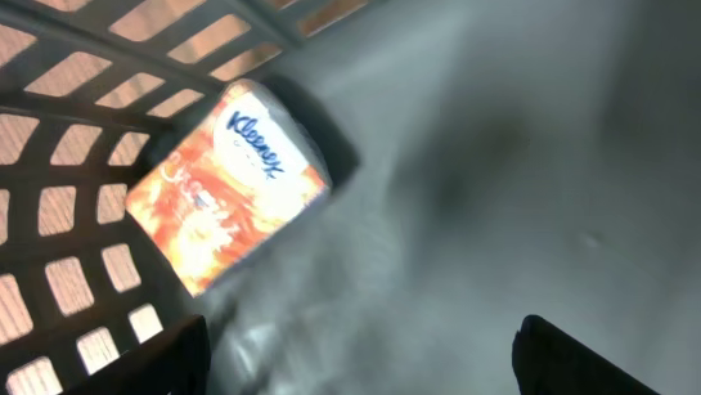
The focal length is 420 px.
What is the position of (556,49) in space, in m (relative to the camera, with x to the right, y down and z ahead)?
(0.078, -0.056, 0.154)

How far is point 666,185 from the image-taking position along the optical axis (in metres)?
0.15

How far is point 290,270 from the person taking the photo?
0.19 metres

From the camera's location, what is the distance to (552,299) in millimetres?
164

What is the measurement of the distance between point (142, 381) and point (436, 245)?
4.88 inches

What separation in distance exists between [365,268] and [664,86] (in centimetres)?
13.3

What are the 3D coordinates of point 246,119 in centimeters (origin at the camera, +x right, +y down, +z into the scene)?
(-3.8, -2.9, 15.5)

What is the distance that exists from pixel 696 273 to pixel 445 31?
0.429ft

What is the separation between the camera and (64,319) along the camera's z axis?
0.504 ft

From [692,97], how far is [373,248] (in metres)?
0.13

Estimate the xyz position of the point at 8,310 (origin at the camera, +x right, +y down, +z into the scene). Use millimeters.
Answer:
(-112, 37, 139)

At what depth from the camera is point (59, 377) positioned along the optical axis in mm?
146

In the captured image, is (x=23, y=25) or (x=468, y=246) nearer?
(x=23, y=25)

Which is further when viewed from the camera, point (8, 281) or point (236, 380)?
point (236, 380)

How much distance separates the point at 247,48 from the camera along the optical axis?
148mm

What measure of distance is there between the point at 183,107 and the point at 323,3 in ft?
0.24

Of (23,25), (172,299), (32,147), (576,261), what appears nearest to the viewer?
(23,25)

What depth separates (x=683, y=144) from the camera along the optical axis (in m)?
0.15

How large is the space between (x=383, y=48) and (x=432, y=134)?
0.129 feet

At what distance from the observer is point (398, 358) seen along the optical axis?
0.18 meters

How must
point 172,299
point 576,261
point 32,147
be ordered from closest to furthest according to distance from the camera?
point 32,147, point 576,261, point 172,299

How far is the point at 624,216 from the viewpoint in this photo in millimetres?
155
